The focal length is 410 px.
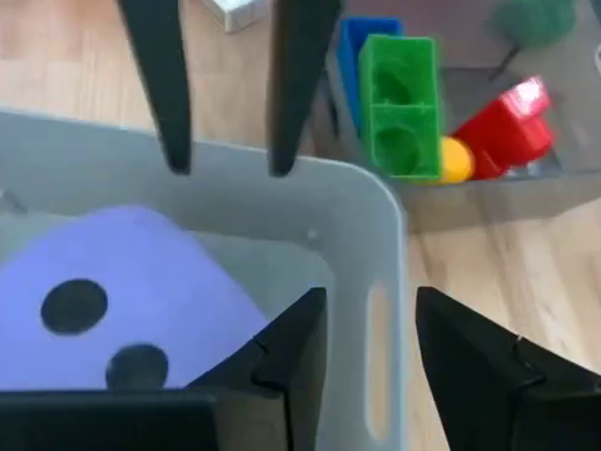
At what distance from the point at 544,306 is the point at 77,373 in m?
0.24

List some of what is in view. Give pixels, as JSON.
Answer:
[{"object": "purple die", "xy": [104, 307]}]

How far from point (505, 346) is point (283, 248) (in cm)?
15.0

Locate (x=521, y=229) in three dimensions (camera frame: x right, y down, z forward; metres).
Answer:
(0.146, 0.003, 0.256)

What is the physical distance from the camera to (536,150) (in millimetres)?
202

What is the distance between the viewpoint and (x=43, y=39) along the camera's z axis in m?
0.25

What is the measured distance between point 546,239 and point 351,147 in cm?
16.7

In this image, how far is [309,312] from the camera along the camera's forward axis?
3.46 inches

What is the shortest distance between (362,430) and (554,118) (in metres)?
0.27

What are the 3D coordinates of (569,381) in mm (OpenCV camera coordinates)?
(39, 22, 55)

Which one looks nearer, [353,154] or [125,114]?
[353,154]

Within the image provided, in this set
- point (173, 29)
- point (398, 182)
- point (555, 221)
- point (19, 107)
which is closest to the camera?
point (173, 29)

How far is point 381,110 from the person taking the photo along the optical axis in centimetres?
17.3

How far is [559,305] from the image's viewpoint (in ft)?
0.79

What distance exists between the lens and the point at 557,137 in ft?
0.94

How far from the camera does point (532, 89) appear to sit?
0.21 meters

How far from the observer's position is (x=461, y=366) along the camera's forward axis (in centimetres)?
7.4

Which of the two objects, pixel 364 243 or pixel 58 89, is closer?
pixel 364 243
